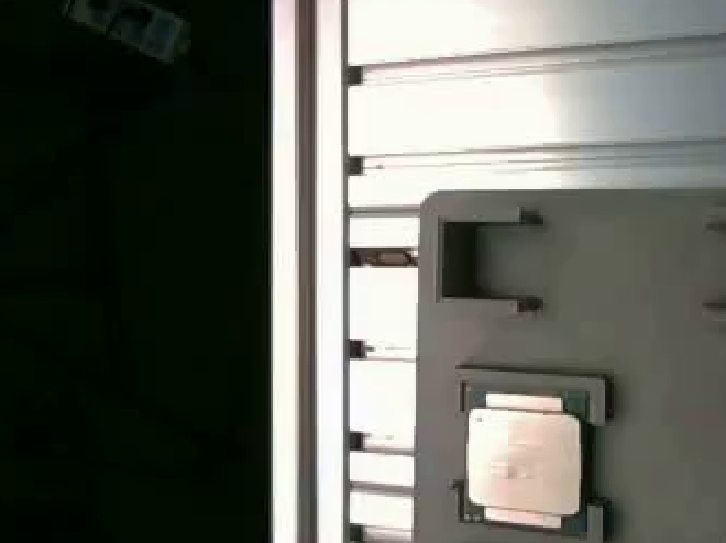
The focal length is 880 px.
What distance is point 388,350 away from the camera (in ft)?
1.147

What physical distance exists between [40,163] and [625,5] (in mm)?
1158

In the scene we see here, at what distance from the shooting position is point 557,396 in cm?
31.2

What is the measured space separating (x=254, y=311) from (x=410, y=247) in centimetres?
87.0

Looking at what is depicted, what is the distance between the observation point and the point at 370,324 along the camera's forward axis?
0.349 meters

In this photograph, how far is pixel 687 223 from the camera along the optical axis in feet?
1.011

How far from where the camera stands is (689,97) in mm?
316

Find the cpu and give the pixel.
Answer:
[520, 460]

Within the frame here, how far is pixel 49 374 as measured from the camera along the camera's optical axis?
1.306 meters

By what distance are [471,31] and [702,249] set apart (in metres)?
0.116

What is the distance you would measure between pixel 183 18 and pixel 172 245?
0.328 m

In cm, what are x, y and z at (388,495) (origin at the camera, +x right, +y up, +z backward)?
(0.9, -8.8, -34.9)

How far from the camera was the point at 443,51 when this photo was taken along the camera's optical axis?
0.340 metres

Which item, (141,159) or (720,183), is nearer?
(720,183)

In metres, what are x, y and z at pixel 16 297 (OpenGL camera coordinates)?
(-0.542, -0.041, -1.326)

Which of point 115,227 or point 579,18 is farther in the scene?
point 115,227

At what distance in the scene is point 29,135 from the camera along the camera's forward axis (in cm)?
131.7
